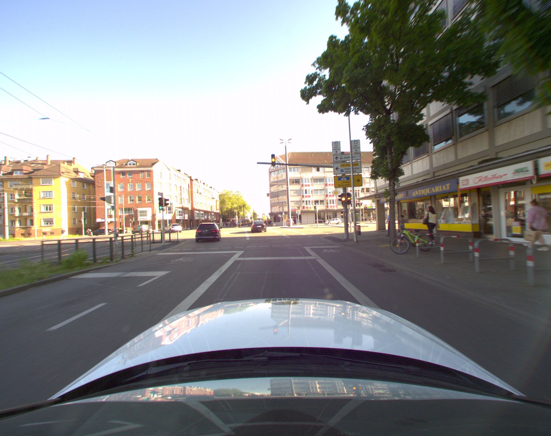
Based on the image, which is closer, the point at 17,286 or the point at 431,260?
the point at 17,286

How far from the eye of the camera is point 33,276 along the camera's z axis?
559cm

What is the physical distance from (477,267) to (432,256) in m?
1.63

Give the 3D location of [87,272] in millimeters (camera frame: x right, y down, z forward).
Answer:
(-5482, 1579, 6308)

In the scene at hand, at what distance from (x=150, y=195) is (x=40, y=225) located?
2521 cm

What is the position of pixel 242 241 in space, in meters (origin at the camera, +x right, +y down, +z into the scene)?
(-2.39, 1.67, 15.57)

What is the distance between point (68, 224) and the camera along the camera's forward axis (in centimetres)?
5476

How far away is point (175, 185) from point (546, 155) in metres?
67.1

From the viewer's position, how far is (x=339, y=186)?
585 inches

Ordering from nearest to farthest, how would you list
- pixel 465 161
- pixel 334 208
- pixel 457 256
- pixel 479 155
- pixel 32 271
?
pixel 32 271 < pixel 457 256 < pixel 479 155 < pixel 465 161 < pixel 334 208

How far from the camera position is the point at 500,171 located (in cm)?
739

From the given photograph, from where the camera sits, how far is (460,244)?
28.1 ft

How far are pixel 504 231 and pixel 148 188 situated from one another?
66667 mm

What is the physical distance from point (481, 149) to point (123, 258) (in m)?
16.4

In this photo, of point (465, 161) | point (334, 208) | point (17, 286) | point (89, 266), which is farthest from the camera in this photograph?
point (334, 208)

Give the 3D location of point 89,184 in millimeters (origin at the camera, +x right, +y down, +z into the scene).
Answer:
(-53286, -9407, 61746)

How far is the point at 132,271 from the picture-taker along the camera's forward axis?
6.32m

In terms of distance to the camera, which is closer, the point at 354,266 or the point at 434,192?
the point at 354,266

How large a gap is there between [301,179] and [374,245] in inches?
1977

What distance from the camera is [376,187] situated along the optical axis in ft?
64.9

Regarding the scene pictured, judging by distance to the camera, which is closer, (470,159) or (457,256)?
(457,256)

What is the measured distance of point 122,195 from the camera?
55.6 meters

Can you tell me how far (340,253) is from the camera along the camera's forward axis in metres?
8.77
